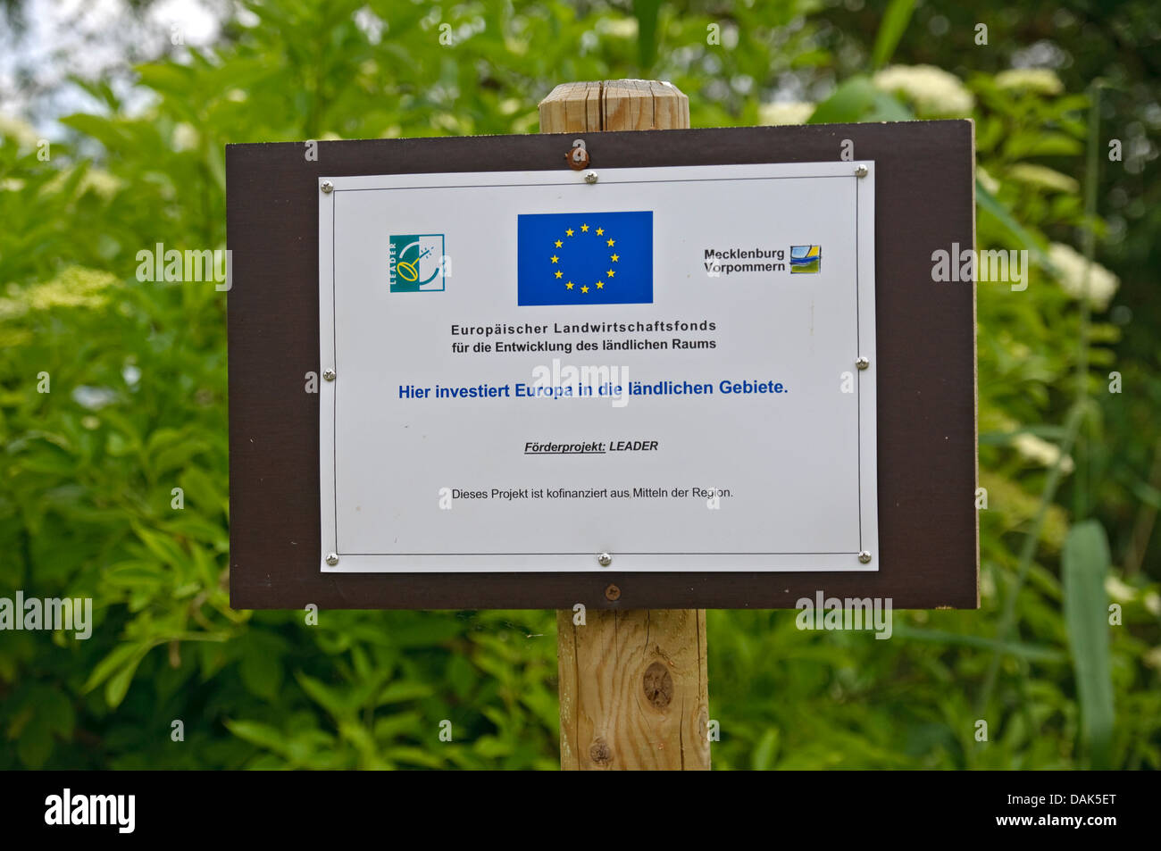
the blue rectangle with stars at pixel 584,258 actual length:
10 centimeters.
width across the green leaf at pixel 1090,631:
4 centimeters.
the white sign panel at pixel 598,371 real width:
39 centimeters.
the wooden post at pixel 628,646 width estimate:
11 centimeters.
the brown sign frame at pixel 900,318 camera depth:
103 centimeters.
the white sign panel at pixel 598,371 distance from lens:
103 centimeters.
